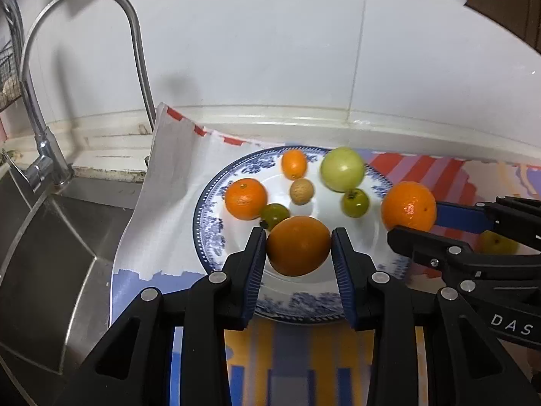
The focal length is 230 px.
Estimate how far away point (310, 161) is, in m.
0.294
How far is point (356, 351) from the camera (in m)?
0.134
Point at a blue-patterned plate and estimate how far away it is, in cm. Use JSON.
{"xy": [308, 298], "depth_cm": 16.0}
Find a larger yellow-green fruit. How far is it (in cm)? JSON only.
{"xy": [342, 167], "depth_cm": 23.8}
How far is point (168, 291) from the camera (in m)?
0.158
